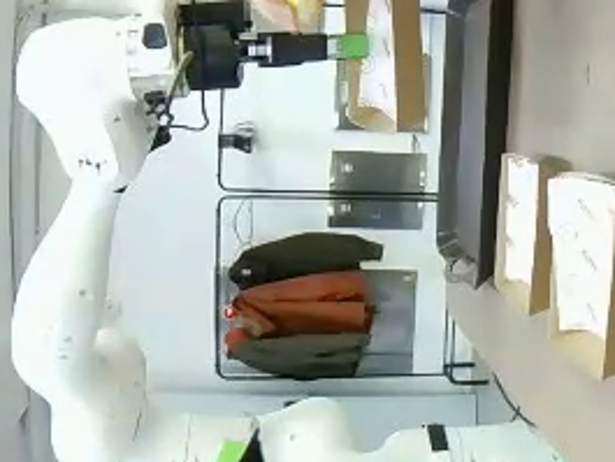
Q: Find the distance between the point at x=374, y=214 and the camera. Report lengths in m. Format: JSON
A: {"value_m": 4.53}
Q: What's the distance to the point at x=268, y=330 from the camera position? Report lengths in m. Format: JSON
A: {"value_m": 4.42}
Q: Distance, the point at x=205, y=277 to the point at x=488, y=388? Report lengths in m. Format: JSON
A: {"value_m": 1.64}
